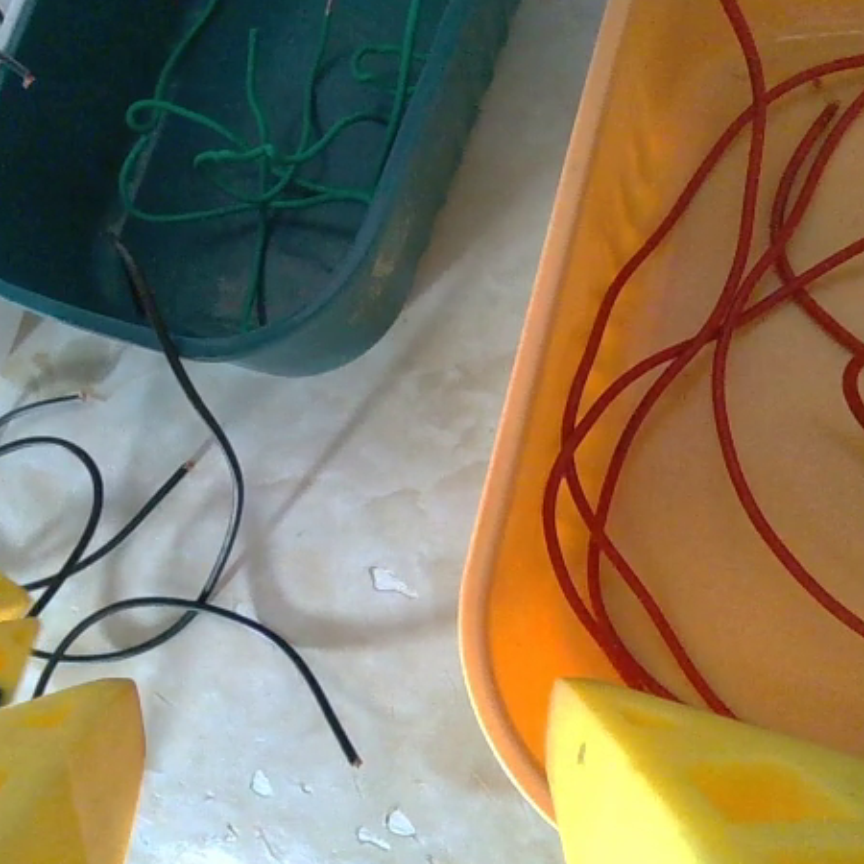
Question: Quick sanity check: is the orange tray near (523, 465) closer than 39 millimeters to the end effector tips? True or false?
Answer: false

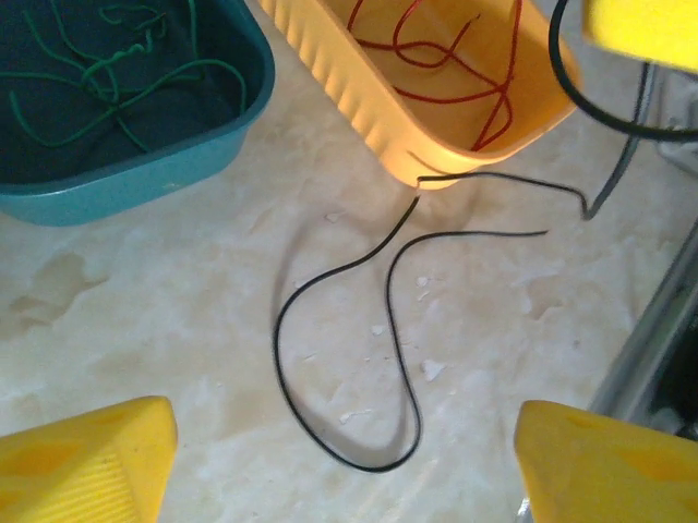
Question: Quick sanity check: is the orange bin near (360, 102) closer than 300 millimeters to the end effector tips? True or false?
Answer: true

